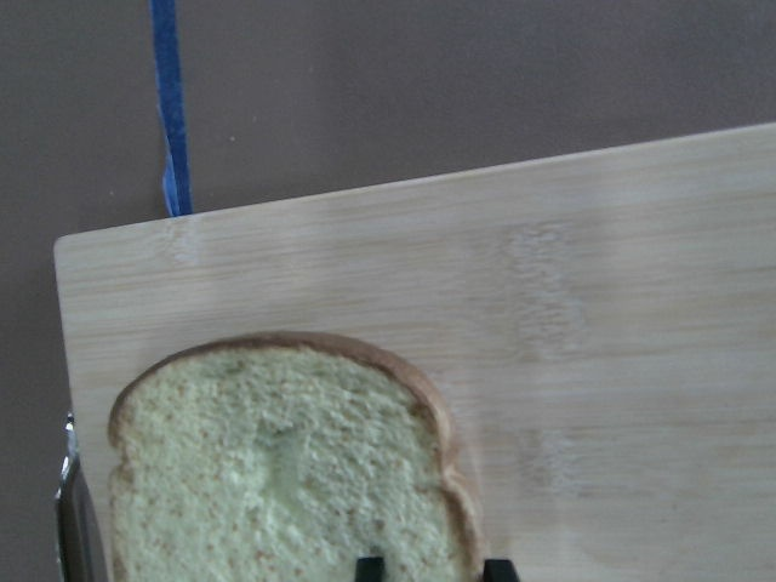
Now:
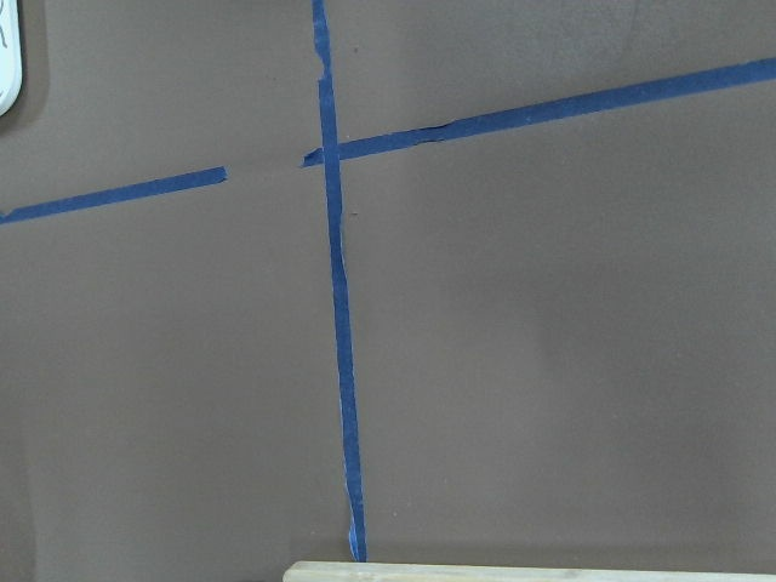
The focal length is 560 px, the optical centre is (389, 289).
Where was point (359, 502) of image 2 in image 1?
[180, 135]
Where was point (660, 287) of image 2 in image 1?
out of view
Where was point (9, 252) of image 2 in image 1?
out of view
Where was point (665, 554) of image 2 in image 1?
[665, 129]
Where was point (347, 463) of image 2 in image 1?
[161, 76]
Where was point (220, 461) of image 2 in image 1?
out of view
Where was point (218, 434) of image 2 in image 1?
out of view
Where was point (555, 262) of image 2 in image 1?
out of view
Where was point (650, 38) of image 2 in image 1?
out of view
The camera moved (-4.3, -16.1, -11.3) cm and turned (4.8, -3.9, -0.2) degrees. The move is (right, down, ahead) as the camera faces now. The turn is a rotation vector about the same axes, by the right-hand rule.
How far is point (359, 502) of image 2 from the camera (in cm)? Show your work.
Same point in image 1: (180, 135)
Lens distortion: small
With the camera's turn undone = (180, 135) rotated by (-4.8, 3.9, 0.2) degrees = (226, 187)
Disparity in y = 187 - 502 = -315 px
Pixels from centre = 187 - 289 = -102 px
Depth = (focal length * move down - pixels from centre * move ahead) / disparity = (560 * (-16.1) - (-102) * (-11.3)) / (-315) = (-9016 - 1152.6) / (-315) = -10168.6 / (-315) = 32.3 cm
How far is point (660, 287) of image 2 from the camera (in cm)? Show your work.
Same point in image 1: out of view, so can't triangulate
Depth: about 27.5 cm
